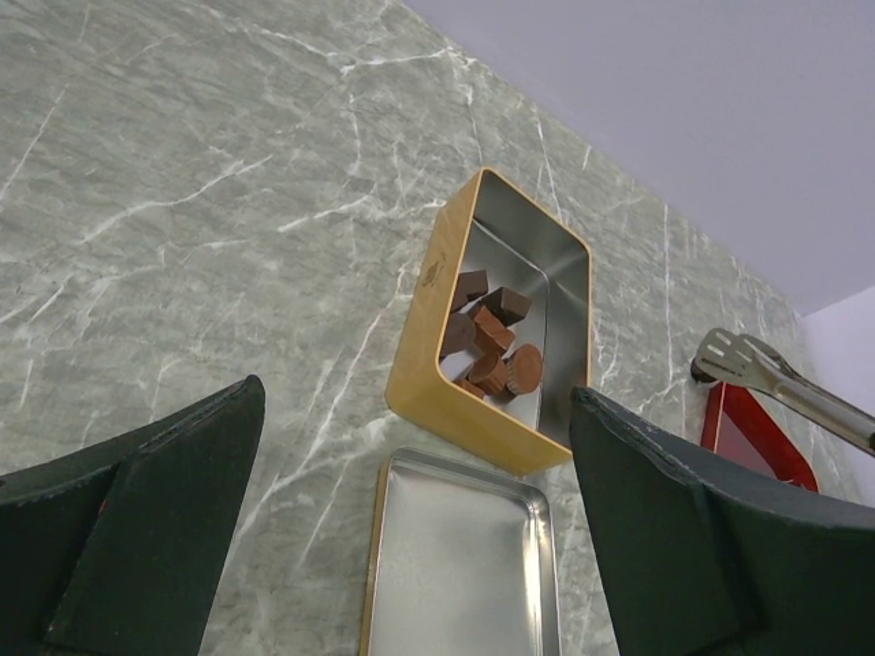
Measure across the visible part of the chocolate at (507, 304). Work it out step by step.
True size: about 2.8 cm
Edge pixels: (493, 291), (522, 317)
Size in the image = sqrt((522 - 493)^2 + (317 - 291)^2) = 39 px
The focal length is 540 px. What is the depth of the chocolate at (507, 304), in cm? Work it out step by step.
Depth = focal length * true size / size in the image = 540 * 2.8 / 39 = 38.8 cm
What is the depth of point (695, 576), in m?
0.08
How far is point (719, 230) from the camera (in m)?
0.76
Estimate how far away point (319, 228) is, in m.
0.34
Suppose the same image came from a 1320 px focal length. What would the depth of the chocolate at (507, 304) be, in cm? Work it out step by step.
Depth = focal length * true size / size in the image = 1320 * 2.8 / 39 = 94.8 cm
